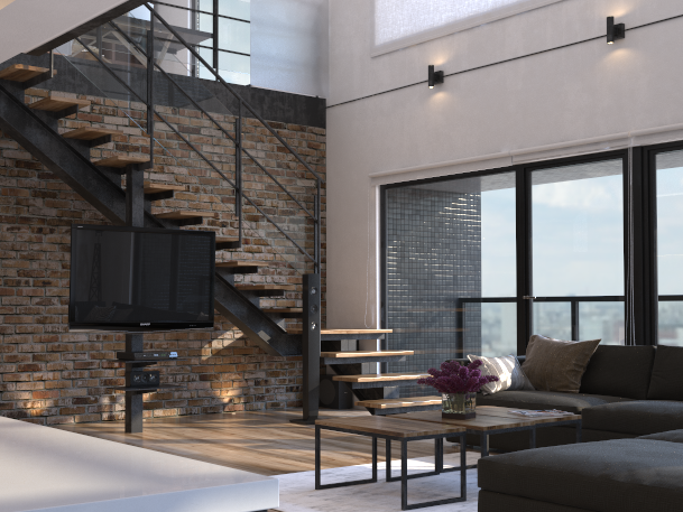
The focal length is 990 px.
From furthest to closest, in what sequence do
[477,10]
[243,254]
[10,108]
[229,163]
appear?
[243,254], [477,10], [229,163], [10,108]

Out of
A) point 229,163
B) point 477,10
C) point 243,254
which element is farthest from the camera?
point 243,254

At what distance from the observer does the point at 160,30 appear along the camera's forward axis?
8579 millimetres

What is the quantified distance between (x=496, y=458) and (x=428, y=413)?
5.01 ft

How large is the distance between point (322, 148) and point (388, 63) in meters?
1.09

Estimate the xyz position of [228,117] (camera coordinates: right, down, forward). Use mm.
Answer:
(-882, -1081, 7711)

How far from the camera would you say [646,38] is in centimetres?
707

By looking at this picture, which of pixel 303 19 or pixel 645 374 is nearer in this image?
pixel 645 374

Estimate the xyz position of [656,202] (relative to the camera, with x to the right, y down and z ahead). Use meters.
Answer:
(2.16, -0.37, 7.06)

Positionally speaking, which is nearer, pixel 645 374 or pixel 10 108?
pixel 645 374

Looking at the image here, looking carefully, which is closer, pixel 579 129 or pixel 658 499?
pixel 658 499

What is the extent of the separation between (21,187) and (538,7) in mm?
4203

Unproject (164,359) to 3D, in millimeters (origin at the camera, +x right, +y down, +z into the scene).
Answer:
(-1280, 746, 7101)

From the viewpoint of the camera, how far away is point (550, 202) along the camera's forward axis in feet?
25.4

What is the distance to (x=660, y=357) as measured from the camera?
20.8 ft

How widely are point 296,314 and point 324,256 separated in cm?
128

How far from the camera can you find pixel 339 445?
668 centimetres

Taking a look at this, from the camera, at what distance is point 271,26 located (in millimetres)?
9176

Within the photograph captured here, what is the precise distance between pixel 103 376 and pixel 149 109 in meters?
2.25

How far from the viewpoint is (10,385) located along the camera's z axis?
7.43m

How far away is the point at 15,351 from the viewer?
747cm

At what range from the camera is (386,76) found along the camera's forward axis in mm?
9021

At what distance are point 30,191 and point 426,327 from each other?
11.5 ft
